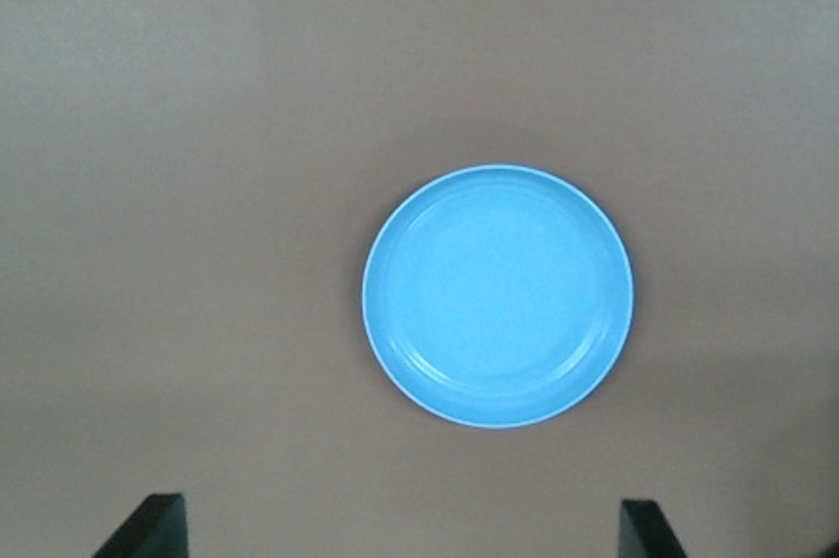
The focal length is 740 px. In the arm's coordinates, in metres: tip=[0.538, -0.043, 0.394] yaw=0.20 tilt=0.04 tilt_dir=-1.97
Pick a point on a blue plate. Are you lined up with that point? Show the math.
Blue plate: pixel (498, 295)
Spot straight below the gripper: (451, 251)
Offset right in the picture ~ 0.035 m
Offset up in the picture ~ -0.035 m
Picture right, in the arm's axes = (cos(yaw), sin(yaw)) = (cos(0.20), sin(0.20)) = (0.980, 0.199)
Picture up, in the arm's axes = (-sin(yaw), cos(yaw)) = (-0.199, 0.980)
Move = offset right * picture right + offset up * picture up = 0.035 * (0.980, 0.199) + (-0.035) * (-0.199, 0.980) = (0.041, -0.027) m
Goal = tip + move = (0.538, -0.043) + (0.041, -0.027) = (0.579, -0.070) m
Length of the move = sqrt(0.041**2 + (-0.027)**2) = 0.049 m
Lined up (within 0.02 m)? 0.049 >= 0.02, so no
